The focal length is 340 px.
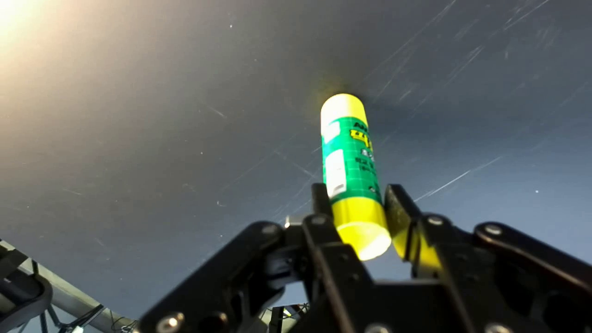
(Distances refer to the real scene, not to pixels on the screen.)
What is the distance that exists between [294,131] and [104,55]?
0.140 m

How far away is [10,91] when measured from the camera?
0.257 metres

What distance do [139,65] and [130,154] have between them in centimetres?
8.8

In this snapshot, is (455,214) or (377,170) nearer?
(377,170)

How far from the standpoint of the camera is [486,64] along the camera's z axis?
21.4cm

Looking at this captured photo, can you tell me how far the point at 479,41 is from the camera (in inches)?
8.07

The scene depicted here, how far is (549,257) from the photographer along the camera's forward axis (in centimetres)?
10.5

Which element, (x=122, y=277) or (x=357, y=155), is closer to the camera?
(x=357, y=155)

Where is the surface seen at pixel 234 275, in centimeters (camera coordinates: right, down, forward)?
(-1.8, 3.0, 9.6)

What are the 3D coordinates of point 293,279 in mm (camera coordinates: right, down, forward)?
(-2, 40, 122)

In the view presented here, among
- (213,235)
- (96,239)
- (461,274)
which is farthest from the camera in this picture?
(96,239)

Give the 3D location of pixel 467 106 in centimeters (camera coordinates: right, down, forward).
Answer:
(11.7, -4.3, 23.4)

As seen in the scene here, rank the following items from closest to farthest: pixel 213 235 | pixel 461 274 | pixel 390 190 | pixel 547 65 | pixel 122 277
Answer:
pixel 461 274 < pixel 390 190 < pixel 547 65 < pixel 213 235 < pixel 122 277

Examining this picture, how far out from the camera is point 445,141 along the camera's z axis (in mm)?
255

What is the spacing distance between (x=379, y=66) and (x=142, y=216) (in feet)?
0.888

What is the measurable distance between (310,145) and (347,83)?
0.060 metres

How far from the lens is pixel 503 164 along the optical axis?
265 millimetres

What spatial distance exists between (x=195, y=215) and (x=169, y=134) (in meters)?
0.099

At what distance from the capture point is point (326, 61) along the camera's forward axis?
0.725ft

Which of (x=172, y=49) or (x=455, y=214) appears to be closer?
(x=172, y=49)

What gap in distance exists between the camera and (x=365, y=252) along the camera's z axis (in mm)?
154

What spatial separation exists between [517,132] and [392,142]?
8.7 centimetres

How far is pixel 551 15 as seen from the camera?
192mm
